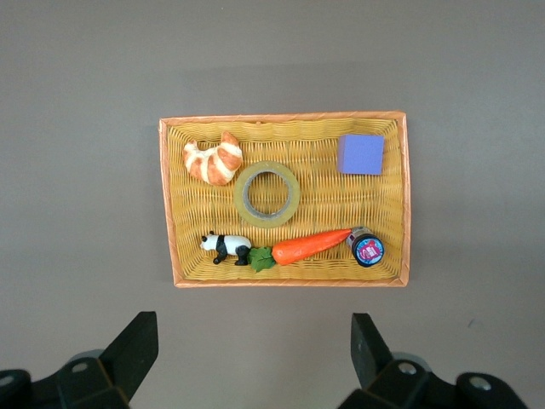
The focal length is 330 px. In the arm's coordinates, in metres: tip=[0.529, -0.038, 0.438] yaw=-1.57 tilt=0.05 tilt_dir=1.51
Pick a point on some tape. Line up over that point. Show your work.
Tape: at (264, 221)
Spot straight below the gripper: (280, 225)
Offset right in the picture: about -0.027 m
Offset up in the picture: about 0.007 m
Picture right, in the arm's axes = (cos(yaw), sin(yaw)) = (cos(-1.57), sin(-1.57)) = (0.001, -1.000)
Picture up, in the arm's axes = (-sin(yaw), cos(yaw)) = (1.000, 0.001)
Move = offset right * picture right + offset up * picture up = -0.027 * (0.001, -1.000) + 0.007 * (1.000, 0.001) = (0.007, 0.027) m
Target = tip + move = (0.529, -0.038) + (0.007, 0.027) = (0.536, -0.011) m
Length of the move = sqrt(0.007^2 + 0.027^2) = 0.028 m
Lined up to begin with (within 0.02 m)? 0.028 >= 0.02, so no
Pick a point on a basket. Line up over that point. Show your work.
Basket: at (337, 200)
Spot straight below the gripper: (280, 225)
Offset right in the picture: about 0.101 m
Offset up in the picture: about 0.037 m
Picture right, in the arm's axes = (cos(yaw), sin(yaw)) = (cos(-1.57), sin(-1.57)) = (0.001, -1.000)
Picture up, in the arm's axes = (-sin(yaw), cos(yaw)) = (1.000, 0.001)
Move = offset right * picture right + offset up * picture up = 0.101 * (0.001, -1.000) + 0.037 * (1.000, 0.001) = (0.037, -0.101) m
Target = tip + move = (0.529, -0.038) + (0.037, -0.101) = (0.566, -0.139) m
Length of the move = sqrt(0.037^2 + (-0.101)^2) = 0.108 m
Lined up to begin with (within 0.02 m)? 0.108 >= 0.02, so no
